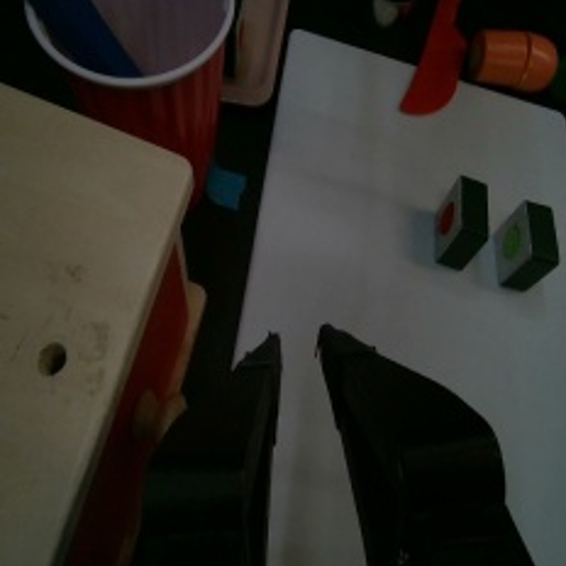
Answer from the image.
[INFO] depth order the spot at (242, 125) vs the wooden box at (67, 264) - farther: The spot at (242, 125)
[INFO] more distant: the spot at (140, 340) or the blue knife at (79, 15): The blue knife at (79, 15)
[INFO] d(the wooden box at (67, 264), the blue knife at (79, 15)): 4.1 in
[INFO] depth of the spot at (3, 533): 4.2 in
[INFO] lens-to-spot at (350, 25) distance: 13.8 in
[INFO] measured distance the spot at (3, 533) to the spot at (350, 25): 14.4 in
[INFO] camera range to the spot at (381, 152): 11.9 in
